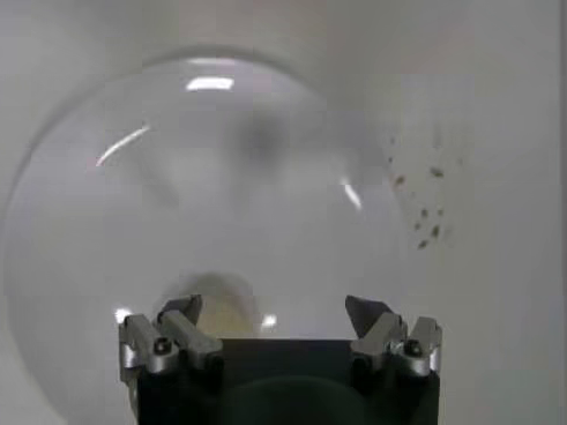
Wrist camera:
Please tell me whether the baozi at (x=213, y=300) or pixel (x=470, y=401) is farther from the camera. Tell me briefly. Comparing pixel (x=470, y=401) and the baozi at (x=213, y=300), the more distant object is pixel (x=470, y=401).
How far off is pixel (x=102, y=338) from whoever took this picture? Tell me briefly. In camera coordinates, pixel (x=102, y=338) has a depth of 11.3 in.
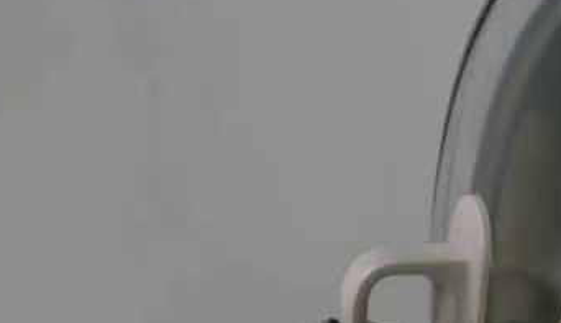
How far off is pixel (x=245, y=320) from whoever took this picture? Tell me briefly. In camera coordinates, pixel (x=245, y=320) has a depth of 19.8 in.
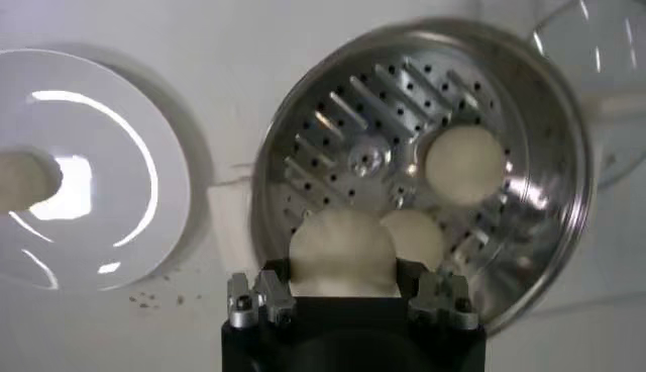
How far off is pixel (x=593, y=231) from whoever took this picture? Tell me briefly. In camera coordinates, pixel (x=593, y=231) has a depth of 22.4 in.
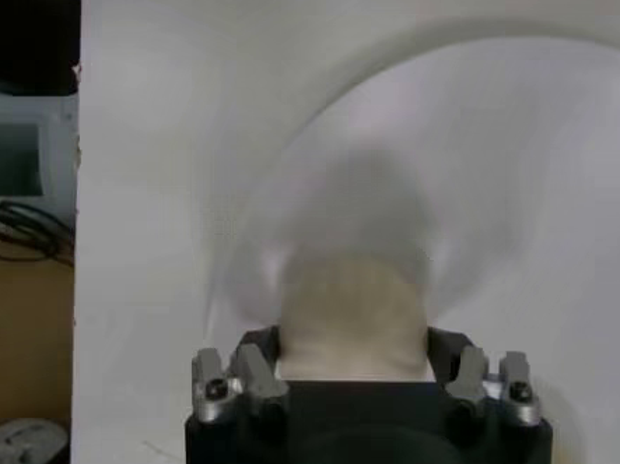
How far off is pixel (x=226, y=48) from whoever took this picture? Tell me briefly. In camera coordinates, pixel (x=226, y=48) has a depth of 10.0 in.
